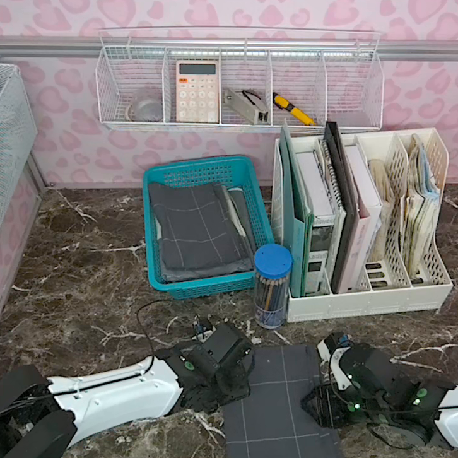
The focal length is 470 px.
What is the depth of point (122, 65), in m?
0.98
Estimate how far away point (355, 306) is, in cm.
96.0
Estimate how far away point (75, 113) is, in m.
1.11
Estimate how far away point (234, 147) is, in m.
1.19
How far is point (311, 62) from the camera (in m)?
0.98
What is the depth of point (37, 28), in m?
0.96
